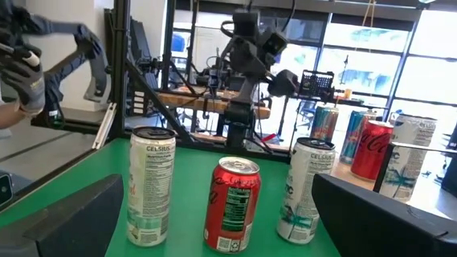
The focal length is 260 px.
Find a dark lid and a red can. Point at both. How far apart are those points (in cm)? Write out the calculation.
Dark lid: pixel (151, 132), depth ≈ 33.1 cm
Red can: pixel (235, 177), depth ≈ 33.3 cm
Offset across the image ≈ 12.1 cm
Depth offset = 33.3 - 33.1 = 0.2 cm
Distance = sqrt(offset across the image^2 + depth offset^2) = sqrt(12.1^2 + 0.2^2) = 12.1 cm
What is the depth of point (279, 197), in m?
0.569
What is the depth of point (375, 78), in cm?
379.2
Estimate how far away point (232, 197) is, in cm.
33.9
